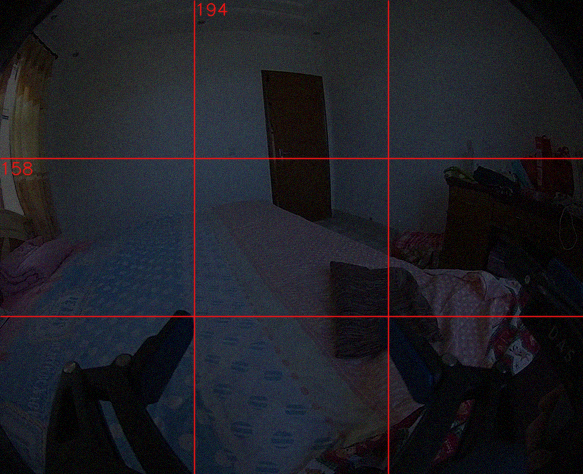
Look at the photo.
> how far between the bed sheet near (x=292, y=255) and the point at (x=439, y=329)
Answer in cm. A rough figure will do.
50 centimeters
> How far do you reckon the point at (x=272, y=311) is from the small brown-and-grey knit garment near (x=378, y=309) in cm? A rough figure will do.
23 centimeters
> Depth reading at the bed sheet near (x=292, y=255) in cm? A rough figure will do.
73 centimeters
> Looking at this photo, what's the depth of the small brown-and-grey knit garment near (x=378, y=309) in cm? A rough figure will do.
36 centimeters
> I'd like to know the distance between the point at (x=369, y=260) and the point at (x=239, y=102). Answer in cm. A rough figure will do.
242 centimeters
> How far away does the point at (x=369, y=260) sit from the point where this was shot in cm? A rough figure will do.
64 centimeters
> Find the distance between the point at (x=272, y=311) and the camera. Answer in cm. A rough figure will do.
47 centimeters
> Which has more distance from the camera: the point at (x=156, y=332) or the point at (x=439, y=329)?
the point at (x=156, y=332)
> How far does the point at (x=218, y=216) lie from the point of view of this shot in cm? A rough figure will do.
129 centimeters
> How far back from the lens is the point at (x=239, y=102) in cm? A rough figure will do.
214 centimeters
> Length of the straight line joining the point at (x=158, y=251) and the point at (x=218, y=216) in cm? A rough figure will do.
50 centimeters
